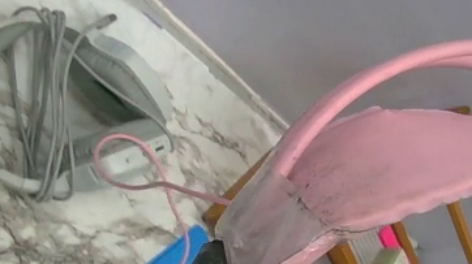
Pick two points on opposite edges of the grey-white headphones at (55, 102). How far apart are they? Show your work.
Physical span ≈ 17.1 cm
Opposite edges: (11, 18), (100, 186)
Span in pixels = √((100 − 11)² + (186 − 18)²) = 190 px
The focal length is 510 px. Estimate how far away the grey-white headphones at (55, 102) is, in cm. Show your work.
Distance from the camera = focal length × physical span ÷ span in pixels = 510 × 17.1 ÷ 190 = 45.9 cm
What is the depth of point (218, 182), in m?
0.698
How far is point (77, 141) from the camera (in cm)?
47.3
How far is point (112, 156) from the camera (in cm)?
47.3
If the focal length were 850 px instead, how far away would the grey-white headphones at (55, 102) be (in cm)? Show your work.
Distance from the camera = focal length × physical span ÷ span in pixels = 850 × 17.1 ÷ 190 = 76.5 cm
